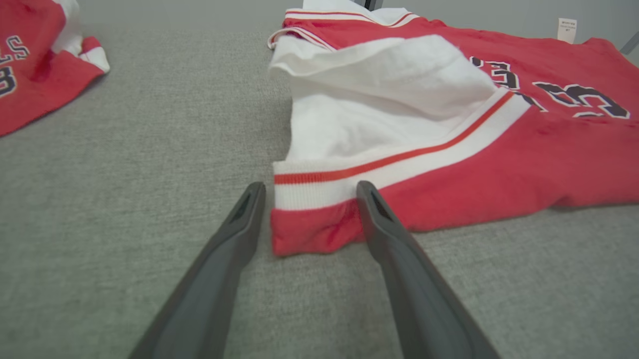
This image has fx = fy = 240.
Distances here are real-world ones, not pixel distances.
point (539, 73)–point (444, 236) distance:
0.226 m
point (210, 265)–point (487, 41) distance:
0.353 m
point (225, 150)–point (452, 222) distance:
0.116 m
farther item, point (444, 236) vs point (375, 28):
Point (375, 28)
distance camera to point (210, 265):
0.067 m
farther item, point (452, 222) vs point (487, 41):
Point (487, 41)
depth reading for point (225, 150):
0.120 m
